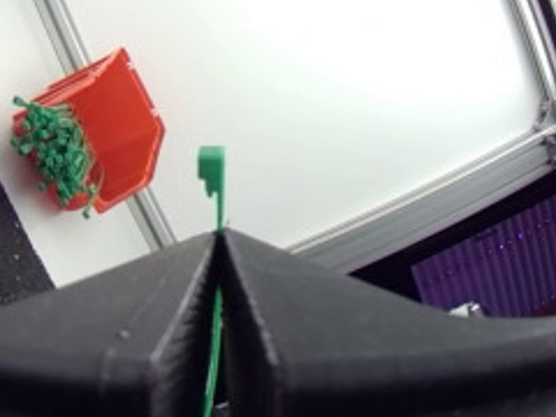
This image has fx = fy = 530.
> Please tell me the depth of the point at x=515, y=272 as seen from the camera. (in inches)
112.4
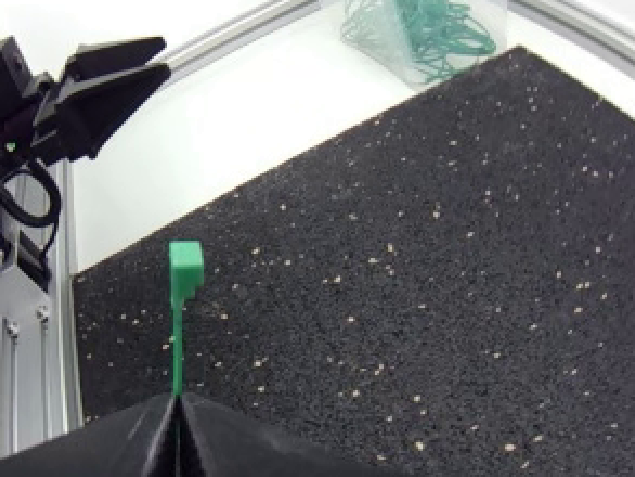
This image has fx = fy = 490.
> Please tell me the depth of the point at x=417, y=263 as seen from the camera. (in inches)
15.0
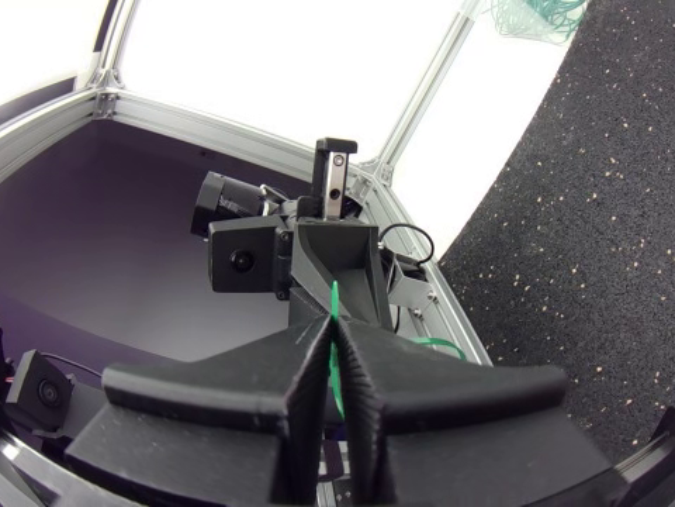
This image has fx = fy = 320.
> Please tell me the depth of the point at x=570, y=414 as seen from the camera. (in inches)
9.5
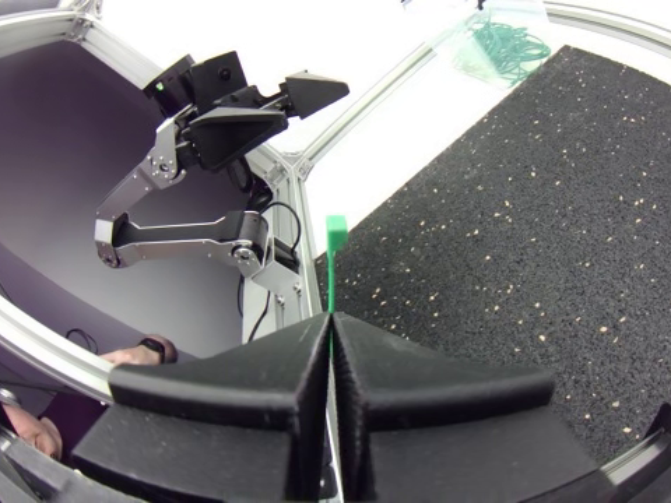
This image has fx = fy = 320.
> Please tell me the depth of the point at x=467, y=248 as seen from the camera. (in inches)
13.4
